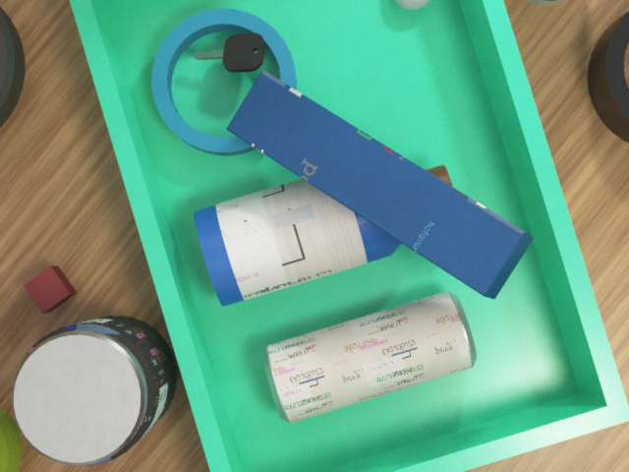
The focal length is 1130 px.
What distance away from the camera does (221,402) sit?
2.476 ft

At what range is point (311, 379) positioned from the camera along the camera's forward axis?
2.354 ft

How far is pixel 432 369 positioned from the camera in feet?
2.377

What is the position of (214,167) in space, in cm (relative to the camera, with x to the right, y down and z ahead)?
(-6.9, -4.7, 77.4)

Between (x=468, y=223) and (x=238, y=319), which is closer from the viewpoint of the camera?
(x=468, y=223)

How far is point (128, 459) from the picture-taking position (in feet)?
2.533

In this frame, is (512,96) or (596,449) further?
(596,449)

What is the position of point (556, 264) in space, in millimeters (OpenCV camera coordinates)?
(155, 18, 721)

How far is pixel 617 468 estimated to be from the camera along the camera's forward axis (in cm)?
77.2

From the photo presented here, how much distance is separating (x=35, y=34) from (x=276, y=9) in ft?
0.550

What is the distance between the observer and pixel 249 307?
77.2 cm

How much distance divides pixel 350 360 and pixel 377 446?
3.35 inches

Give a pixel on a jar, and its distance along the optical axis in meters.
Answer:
[92,389], 0.640 meters

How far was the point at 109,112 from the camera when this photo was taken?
70.3 cm

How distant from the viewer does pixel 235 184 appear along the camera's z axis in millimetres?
774

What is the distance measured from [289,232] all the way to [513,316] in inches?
6.89

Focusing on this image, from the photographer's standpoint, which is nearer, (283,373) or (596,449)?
(283,373)

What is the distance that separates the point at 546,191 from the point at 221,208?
206 mm

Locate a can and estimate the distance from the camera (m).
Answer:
(370, 357), 0.718 m
